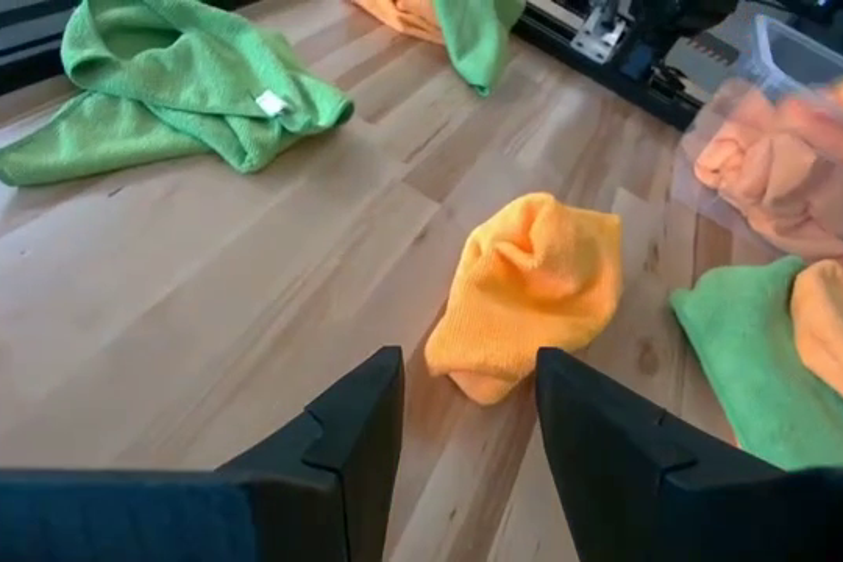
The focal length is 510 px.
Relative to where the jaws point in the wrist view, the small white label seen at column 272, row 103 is 0.05 m up.
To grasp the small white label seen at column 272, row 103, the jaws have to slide left.
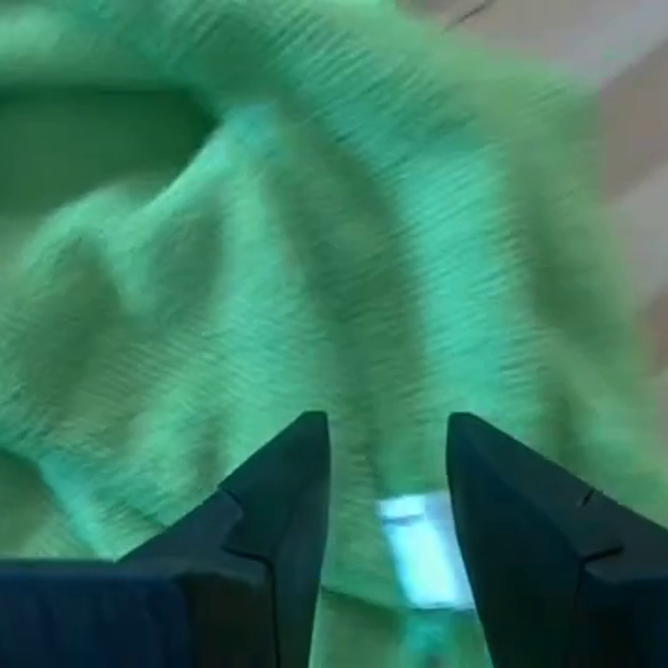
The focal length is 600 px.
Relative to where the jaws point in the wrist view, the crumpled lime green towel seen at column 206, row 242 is 0.03 m up.
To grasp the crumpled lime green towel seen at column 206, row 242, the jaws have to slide left.
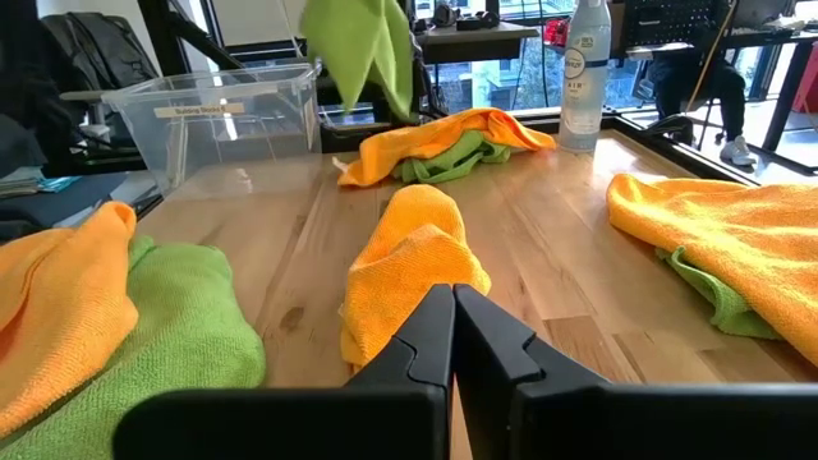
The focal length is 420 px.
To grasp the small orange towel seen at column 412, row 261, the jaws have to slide left.
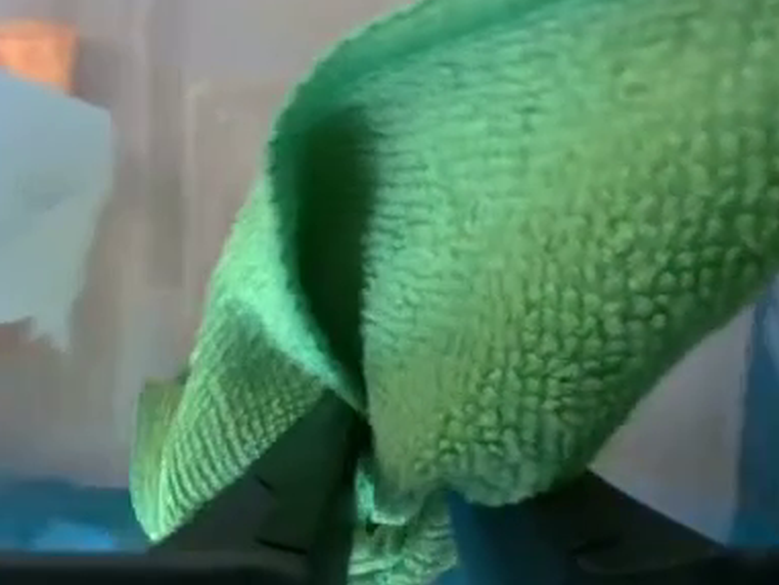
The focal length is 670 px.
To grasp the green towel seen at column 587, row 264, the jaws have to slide right.
